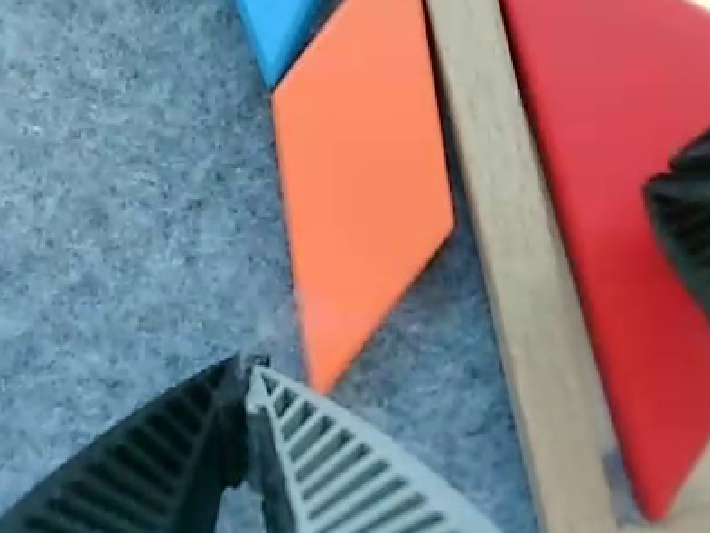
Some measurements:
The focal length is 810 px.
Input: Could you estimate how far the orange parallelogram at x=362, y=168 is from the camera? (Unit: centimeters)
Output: I'd say 12.4 cm.
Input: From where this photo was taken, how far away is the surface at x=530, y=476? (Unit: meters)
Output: Somewhere near 0.124 m.
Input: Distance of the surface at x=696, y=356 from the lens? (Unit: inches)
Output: Maybe 4.8 in.
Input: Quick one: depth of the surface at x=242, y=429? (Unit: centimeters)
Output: About 11.2 cm.
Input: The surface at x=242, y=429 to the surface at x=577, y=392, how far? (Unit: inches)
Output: Around 1.9 in.
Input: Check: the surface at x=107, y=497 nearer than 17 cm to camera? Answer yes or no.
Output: yes
